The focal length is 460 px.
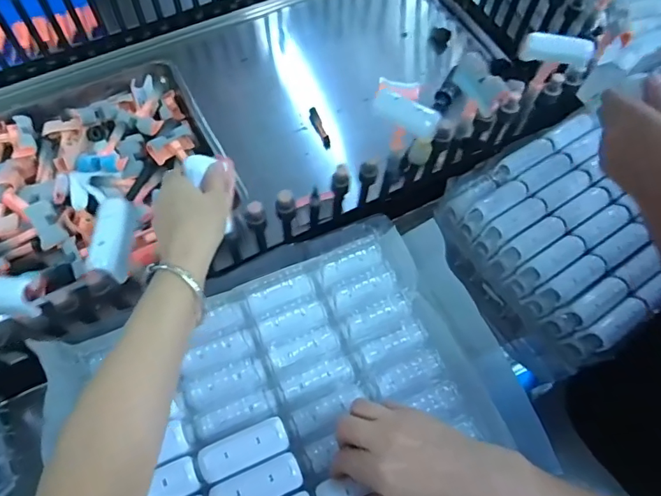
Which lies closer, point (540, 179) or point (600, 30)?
point (540, 179)

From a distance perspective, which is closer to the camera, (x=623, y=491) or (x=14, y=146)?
(x=623, y=491)

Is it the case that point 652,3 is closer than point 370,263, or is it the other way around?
point 370,263

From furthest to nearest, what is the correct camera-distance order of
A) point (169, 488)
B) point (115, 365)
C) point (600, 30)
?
point (600, 30)
point (169, 488)
point (115, 365)

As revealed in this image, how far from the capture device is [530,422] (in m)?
0.442

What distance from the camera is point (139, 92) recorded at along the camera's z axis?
847 mm

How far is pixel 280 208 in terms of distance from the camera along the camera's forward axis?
552 mm

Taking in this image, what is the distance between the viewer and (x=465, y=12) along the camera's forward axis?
986 millimetres

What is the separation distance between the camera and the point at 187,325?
35.8 cm

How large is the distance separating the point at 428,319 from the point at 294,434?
17.1 centimetres

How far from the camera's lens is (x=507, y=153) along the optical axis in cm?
65.0

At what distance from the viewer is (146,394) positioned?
31.9 cm

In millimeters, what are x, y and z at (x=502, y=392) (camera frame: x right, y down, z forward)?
(167, 141, 460)

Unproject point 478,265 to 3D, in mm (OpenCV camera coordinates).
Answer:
(196, 24, 629)

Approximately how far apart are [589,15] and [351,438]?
77.1cm

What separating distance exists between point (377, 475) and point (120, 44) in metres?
0.952

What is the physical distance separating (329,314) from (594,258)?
32.3 centimetres

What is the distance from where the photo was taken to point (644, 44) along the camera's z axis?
3.053ft

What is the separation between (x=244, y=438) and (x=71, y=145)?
0.598 m

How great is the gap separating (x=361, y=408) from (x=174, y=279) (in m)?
0.179

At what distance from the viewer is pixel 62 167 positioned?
0.739m

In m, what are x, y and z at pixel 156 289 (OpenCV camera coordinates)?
(-0.130, 0.031, 0.340)

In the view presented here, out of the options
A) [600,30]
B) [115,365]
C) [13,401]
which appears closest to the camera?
[115,365]
